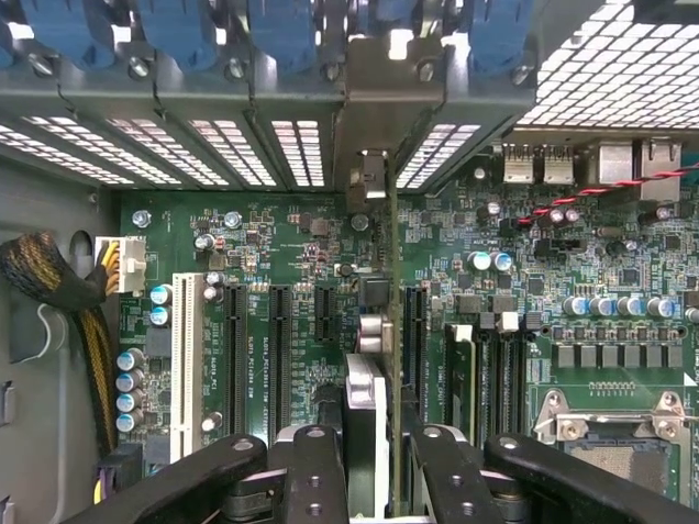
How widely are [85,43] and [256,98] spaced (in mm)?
33

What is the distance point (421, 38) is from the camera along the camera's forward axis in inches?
3.59

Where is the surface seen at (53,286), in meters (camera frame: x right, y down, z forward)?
(-0.092, 0.008, 0.133)

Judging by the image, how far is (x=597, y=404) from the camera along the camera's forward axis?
0.666ft

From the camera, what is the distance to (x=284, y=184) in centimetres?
18.3

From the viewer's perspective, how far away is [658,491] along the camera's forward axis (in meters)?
0.20

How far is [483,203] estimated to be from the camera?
0.670 feet

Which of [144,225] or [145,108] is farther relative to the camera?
[144,225]

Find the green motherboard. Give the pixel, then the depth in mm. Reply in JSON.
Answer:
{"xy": [296, 245], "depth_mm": 201}

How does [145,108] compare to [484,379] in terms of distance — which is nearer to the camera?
[145,108]

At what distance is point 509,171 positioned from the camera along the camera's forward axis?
18.9 cm

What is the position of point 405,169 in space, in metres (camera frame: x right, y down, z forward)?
(0.020, -0.033, 0.156)

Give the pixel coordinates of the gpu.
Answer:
(368, 405)

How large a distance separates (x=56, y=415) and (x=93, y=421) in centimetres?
2.7

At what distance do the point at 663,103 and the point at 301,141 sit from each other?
0.12 m

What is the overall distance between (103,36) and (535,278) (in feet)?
0.61

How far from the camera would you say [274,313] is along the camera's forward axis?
0.20 metres

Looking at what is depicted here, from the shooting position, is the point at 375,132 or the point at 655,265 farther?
the point at 655,265

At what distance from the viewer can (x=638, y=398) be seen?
204mm
